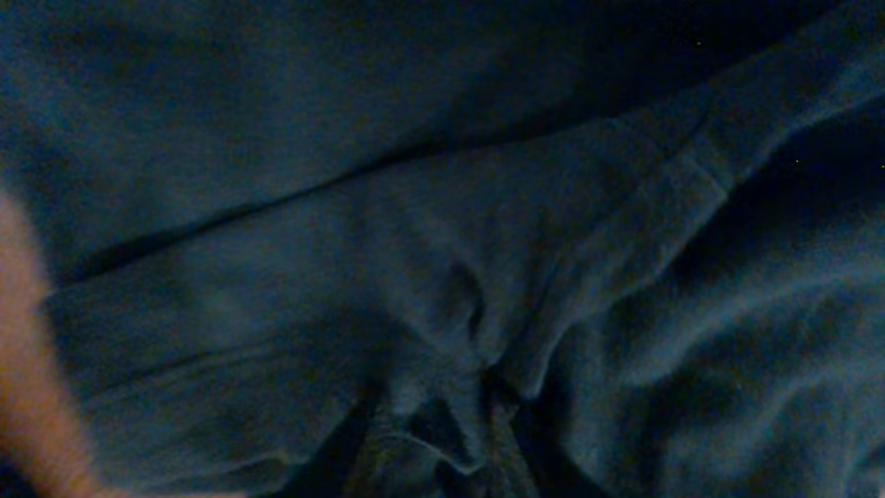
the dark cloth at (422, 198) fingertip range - 4.5 cm
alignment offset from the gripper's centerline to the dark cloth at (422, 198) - left: 0.4 cm, up: 4.0 cm
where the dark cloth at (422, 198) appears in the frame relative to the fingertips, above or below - above
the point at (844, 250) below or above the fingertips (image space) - above
